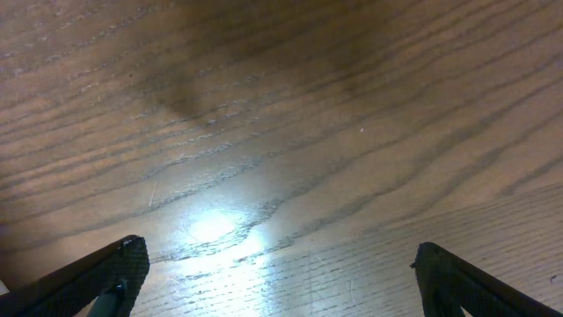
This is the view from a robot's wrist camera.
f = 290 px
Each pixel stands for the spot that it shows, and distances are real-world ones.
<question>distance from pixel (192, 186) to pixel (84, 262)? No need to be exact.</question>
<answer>8 cm.</answer>
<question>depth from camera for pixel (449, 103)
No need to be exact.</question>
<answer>15 cm.</answer>
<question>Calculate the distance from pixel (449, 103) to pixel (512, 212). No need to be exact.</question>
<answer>8 cm.</answer>
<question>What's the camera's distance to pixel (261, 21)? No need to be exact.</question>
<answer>13 cm.</answer>
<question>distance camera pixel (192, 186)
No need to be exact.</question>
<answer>15 cm.</answer>
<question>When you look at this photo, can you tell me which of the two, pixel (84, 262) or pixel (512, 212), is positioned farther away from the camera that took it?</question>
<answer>Pixel (512, 212).</answer>
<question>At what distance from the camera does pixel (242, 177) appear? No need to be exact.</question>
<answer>15 cm.</answer>
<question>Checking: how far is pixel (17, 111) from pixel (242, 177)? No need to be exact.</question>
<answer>12 cm.</answer>
